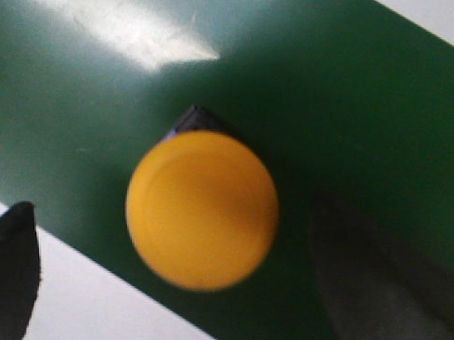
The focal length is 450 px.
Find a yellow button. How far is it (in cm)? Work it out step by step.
Position in the image: (202, 204)
Endpoints: (146, 155), (257, 266)
Span in the image = √((257 - 146)² + (266 - 155)²) = 157 px
True span ≈ 3.8 cm
Distance from the camera = focal length × true span / span in the image = 450 × 3.8 / 157 = 10.9 cm
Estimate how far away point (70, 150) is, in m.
0.191
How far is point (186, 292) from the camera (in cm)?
19.2
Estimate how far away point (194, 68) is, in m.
0.186
